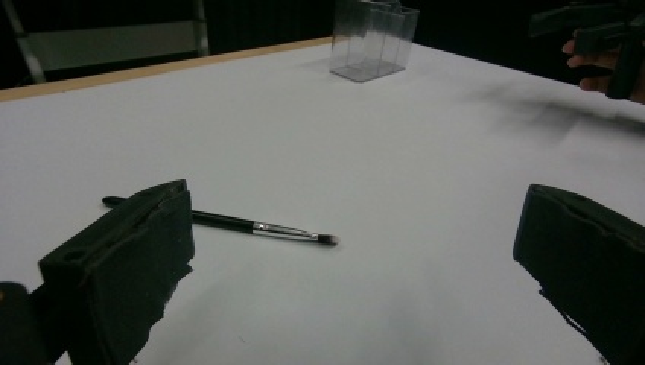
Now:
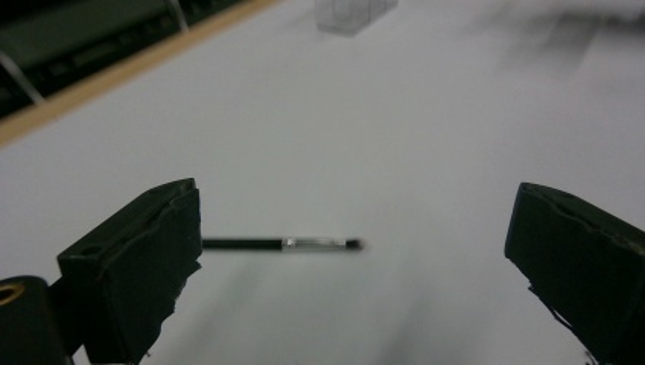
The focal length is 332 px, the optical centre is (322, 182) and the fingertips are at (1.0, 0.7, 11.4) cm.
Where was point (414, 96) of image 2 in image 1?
[410, 137]
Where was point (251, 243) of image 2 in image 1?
[220, 219]
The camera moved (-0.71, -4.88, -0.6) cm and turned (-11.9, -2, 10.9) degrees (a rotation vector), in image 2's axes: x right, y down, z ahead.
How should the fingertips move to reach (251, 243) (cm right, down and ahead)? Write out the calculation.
Match in image 1: (220, 219)
Lens distortion: small
With the camera's turn undone = (220, 219) rotated by (11.9, 2, -10.9) degrees = (235, 167)
Disparity in y = 167 - 243 = -76 px
Pixels from centre = 167 - 182 = -15 px
Depth = (focal length * move down - pixels from centre * move ahead) / disparity = (332 * (-4.88) - (-15) * (-0.6)) / (-76) = (-1620.16 - 9) / (-76) = -1629.16 / (-76) = 21.4 cm
Right of the camera = (x - centre x) * depth / focal length = (251 - 322) * 21.4 / 332 = -4.6 cm
Down from the camera = (y - centre y) * depth / focal length = (243 - 182) * 21.4 / 332 = 3.9 cm
Offset = (right, down, depth) - fingertips = (-4.6, 3.9, 21.4) - (1.0, 0.7, 11.4) = (-5.6, 3.2, 10.0) cm
Would the fingertips close on that exact spot? no
